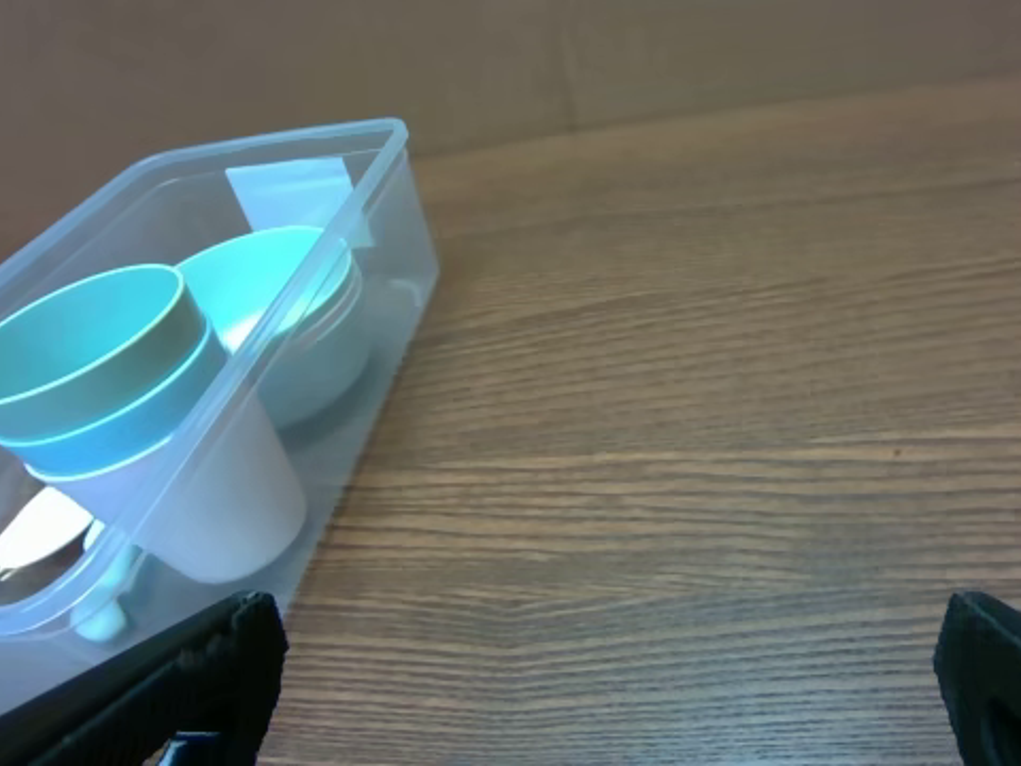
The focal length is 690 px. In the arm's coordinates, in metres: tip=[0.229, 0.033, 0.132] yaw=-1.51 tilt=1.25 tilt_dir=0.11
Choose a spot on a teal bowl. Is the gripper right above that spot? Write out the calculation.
Teal bowl: at (130, 428)
Spot straight below the gripper: below the image
Offset right in the image ≈ -0.164 m
Offset up in the image ≈ 0.106 m
Image right, in the arm's axes = (cos(yaw), sin(yaw)) = (cos(-1.51), sin(-1.51)) = (0.061, -0.998)
Image up, in the arm's axes = (-sin(yaw), cos(yaw)) = (0.998, 0.061)
Move = offset right × image right + offset up × image up = -0.164 × (0.061, -0.998) + 0.106 × (0.998, 0.061) = (0.096, 0.170) m
Target = tip + move = (0.229, 0.033) + (0.096, 0.170) = (0.325, 0.203) m
Length of the move = √(0.096² + 0.170²) = 0.195 m
Lined up (within 0.02 m)? 0.195 ≥ 0.02, so no
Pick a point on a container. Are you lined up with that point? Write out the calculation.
Container: at (211, 192)
Spot straight below the gripper: below the image
Offset right in the image ≈ -0.266 m
Offset up in the image ≈ 0.354 m
Image right, in the arm's axes = (cos(yaw), sin(yaw)) = (cos(-1.51), sin(-1.51)) = (0.061, -0.998)
Image up, in the arm's axes = (-sin(yaw), cos(yaw)) = (0.998, 0.061)
Move = offset right × image right + offset up × image up = -0.266 × (0.061, -0.998) + 0.354 × (0.998, 0.061) = (0.337, 0.287) m
Target = tip + move = (0.229, 0.033) + (0.337, 0.287) = (0.566, 0.320) m
Length of the move = √(0.337² + 0.287²) = 0.443 m
Lined up (within 0.02 m)? 0.443 ≥ 0.02, so no
